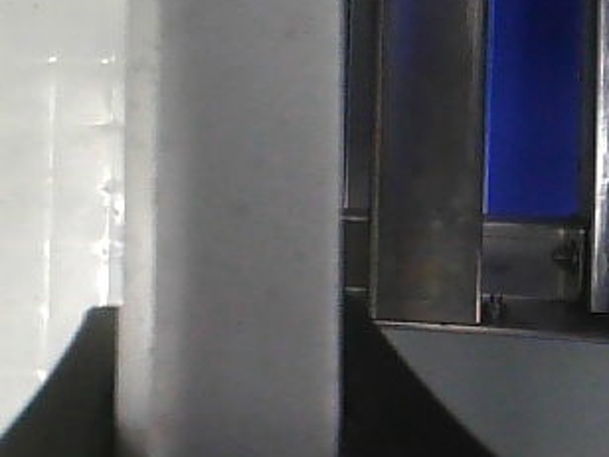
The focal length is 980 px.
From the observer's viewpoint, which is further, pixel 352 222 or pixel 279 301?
pixel 352 222

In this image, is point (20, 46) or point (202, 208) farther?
point (20, 46)

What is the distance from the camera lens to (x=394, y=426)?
9.2cm

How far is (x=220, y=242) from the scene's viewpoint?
8.2 cm

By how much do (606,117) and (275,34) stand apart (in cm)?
31.9

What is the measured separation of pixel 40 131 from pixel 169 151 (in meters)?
0.223

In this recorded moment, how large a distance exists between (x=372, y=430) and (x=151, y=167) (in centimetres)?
3.0

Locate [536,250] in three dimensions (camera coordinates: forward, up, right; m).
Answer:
(0.406, -0.008, 0.092)

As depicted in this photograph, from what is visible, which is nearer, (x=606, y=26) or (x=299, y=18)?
(x=299, y=18)

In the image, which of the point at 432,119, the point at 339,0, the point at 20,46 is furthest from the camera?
the point at 432,119

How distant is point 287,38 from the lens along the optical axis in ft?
0.263

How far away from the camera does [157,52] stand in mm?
80

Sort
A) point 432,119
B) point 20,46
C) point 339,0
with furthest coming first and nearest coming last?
point 432,119 → point 20,46 → point 339,0

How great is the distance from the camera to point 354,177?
353 millimetres

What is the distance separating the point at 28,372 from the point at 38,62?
3.59 inches

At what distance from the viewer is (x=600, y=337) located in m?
0.360

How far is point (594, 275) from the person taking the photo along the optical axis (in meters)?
0.383

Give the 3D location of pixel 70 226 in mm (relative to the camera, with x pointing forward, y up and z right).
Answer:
(298, 0, -71)

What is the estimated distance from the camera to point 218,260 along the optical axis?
0.269 feet

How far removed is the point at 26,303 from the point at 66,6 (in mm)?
91

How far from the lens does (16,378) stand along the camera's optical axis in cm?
29.0

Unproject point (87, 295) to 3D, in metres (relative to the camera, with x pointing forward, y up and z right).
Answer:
(0.300, -0.020, -0.065)
